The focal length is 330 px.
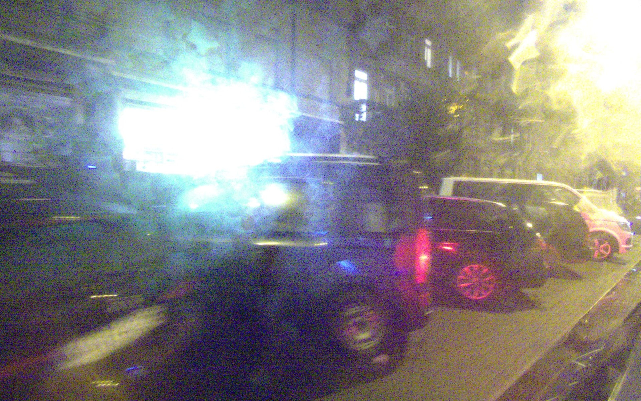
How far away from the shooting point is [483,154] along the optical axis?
2573 centimetres

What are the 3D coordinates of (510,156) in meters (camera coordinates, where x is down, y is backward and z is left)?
(-3.10, -26.79, -15.75)

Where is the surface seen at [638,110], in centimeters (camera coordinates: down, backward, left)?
(-887, -3556, -3461)

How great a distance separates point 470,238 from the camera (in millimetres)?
4782

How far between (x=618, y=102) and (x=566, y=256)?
36.2 meters

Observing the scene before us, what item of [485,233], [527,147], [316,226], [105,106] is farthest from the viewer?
[527,147]

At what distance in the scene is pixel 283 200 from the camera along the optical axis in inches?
129

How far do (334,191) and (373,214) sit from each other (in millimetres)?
462

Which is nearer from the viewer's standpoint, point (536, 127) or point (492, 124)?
point (492, 124)

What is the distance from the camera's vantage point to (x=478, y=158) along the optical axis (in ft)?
84.0

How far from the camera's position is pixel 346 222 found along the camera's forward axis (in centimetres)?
344

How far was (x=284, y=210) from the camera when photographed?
3515 mm

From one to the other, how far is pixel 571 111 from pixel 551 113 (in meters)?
7.57

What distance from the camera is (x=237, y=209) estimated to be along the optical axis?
333cm

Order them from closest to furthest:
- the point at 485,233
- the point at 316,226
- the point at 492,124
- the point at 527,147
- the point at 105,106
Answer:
1. the point at 316,226
2. the point at 485,233
3. the point at 105,106
4. the point at 492,124
5. the point at 527,147

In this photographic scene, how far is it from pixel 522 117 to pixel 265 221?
34.1 m

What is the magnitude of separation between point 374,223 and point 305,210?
70 centimetres

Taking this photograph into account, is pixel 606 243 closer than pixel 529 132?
Yes

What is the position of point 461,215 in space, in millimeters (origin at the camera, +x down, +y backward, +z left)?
(293, -5363, -2351)

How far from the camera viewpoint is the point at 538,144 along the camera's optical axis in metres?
33.4

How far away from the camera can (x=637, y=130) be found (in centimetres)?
3087

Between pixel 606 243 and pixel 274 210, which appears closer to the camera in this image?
pixel 274 210

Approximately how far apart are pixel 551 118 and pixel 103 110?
138 feet
